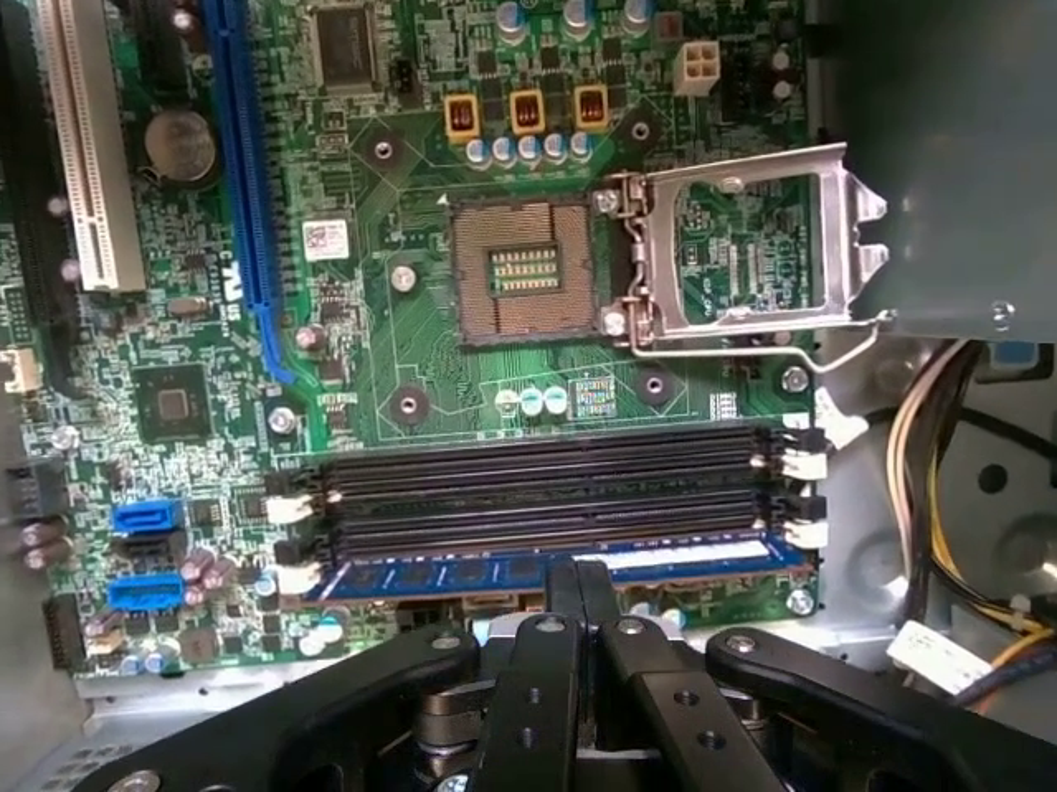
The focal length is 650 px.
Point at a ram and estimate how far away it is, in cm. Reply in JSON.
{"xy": [433, 578], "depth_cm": 18.5}
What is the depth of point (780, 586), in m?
0.21
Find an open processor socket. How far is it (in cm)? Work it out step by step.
Location: (521, 273)
Endpoints: (518, 201), (529, 342)
Apparent size = √((529 - 518)² + (342 - 201)²) = 141 px
True size ≈ 4.2 cm
Distance = focal length × true size / apparent size = 650 × 4.2 / 141 = 19.4 cm
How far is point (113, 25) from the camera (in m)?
0.18
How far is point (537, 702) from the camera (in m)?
0.09
